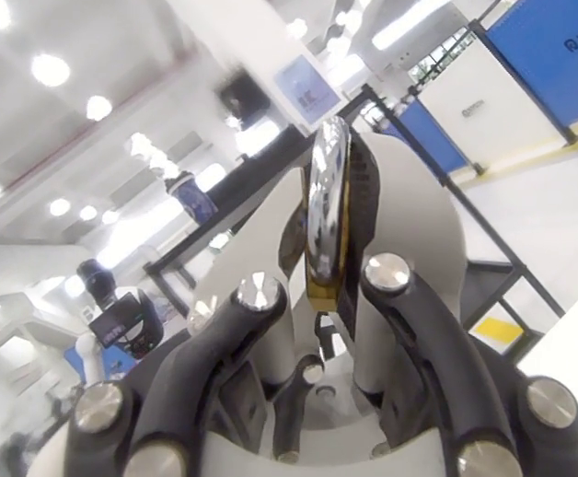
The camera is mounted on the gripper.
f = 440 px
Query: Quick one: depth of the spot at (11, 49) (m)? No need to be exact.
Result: Close to 3.53 meters.
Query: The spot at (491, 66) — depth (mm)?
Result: It's about 3038 millimeters away.
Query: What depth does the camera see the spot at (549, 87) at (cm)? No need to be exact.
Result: It's roughly 282 centimeters from the lens.
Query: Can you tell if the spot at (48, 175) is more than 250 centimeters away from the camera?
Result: Yes.
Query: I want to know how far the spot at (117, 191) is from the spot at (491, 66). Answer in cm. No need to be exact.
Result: Approximately 530 centimeters.
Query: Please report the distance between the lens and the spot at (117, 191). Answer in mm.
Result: Estimated at 6542 millimeters.
